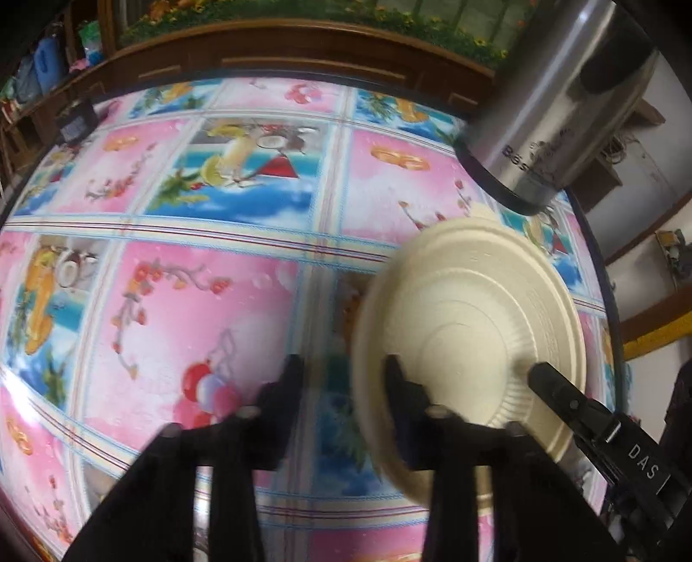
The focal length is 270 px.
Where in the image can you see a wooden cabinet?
(268,56)

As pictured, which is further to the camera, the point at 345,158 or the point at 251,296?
the point at 345,158

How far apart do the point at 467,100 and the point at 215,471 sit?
3.736 ft

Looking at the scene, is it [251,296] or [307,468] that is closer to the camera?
[307,468]

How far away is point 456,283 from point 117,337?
0.205 m

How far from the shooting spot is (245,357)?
0.125 metres

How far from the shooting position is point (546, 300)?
130 millimetres

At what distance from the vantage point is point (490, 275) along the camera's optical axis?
0.146 meters

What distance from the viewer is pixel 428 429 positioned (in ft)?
0.230

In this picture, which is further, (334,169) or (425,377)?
(334,169)

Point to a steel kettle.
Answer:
(558, 95)

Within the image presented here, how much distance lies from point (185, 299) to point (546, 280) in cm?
21.1

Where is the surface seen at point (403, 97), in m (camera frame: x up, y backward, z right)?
(0.244, -0.261, 0.075)

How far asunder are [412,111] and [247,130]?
0.612 ft

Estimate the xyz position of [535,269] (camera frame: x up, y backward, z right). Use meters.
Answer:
(0.014, -0.129, 0.115)

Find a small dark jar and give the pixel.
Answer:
(76,121)

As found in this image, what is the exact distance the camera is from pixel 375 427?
82mm

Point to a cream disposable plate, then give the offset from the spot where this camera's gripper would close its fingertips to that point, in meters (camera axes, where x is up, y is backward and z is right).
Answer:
[472,320], offset (0.017, -0.023, 0.081)

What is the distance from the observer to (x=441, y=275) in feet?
0.473

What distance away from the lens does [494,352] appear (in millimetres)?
150

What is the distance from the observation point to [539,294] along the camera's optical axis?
0.435ft
